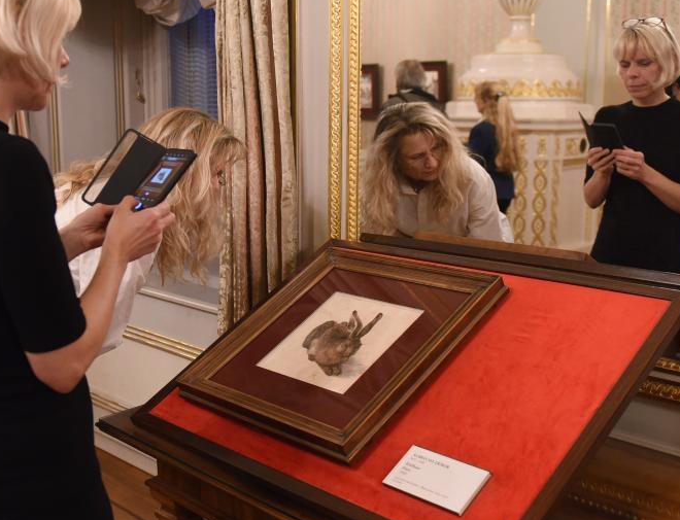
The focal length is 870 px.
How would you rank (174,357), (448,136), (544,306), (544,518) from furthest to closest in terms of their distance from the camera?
(174,357)
(448,136)
(544,306)
(544,518)

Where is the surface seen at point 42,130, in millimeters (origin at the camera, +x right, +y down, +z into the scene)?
(-1466, -641, 4212)

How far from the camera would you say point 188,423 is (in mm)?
1947

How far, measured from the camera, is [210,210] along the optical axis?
7.70 ft

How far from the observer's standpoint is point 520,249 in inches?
87.1

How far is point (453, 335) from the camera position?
6.28 ft

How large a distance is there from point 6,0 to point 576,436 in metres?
1.20

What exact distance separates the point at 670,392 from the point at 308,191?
120 cm

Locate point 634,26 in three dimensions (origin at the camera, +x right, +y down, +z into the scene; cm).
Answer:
(62, -50, 192)

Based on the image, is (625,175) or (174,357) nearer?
(625,175)

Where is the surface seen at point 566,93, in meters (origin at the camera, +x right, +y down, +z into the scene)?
(0.52, -0.38, 2.06)

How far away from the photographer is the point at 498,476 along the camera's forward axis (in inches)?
61.5

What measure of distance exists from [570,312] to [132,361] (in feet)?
8.01

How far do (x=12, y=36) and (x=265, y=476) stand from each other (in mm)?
942

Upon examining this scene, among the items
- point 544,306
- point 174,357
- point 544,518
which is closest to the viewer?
point 544,518

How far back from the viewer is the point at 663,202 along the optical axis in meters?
1.98

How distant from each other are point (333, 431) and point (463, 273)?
55 centimetres

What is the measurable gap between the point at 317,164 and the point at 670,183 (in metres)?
1.07

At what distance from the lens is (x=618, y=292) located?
75.8 inches

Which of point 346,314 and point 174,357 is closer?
point 346,314

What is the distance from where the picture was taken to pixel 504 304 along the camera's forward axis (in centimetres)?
200

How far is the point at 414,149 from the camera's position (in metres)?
2.42
